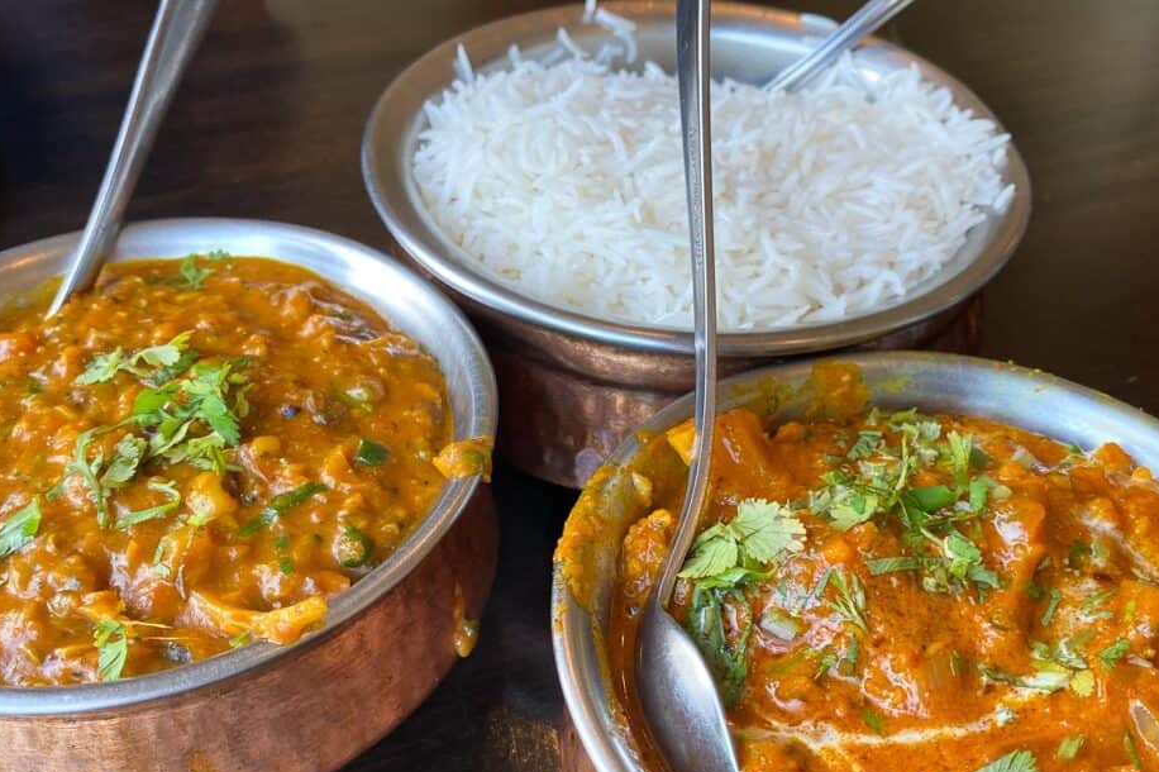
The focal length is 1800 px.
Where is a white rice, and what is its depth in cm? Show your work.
Position in the image: (773, 189)
Opposite edges: (414, 171), (1007, 200)
Apparent size = √((1007 − 414)² + (200 − 171)²) = 594 px
Real size ≈ 13.6 cm
Depth = focal length × real size ÷ apparent size = 1800 × 13.6 ÷ 594 = 41.2 cm
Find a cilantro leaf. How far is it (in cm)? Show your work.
Position in the image: (142, 362)
Opposite edges: (76, 377), (190, 352)
Apparent size = √((190 − 76)² + (377 − 352)²) = 117 px
Real size ≈ 2.3 cm
Depth = focal length × real size ÷ apparent size = 1800 × 2.3 ÷ 117 = 35.4 cm
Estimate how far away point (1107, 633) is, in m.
0.312
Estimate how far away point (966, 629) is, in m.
0.313
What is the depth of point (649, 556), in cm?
32.8
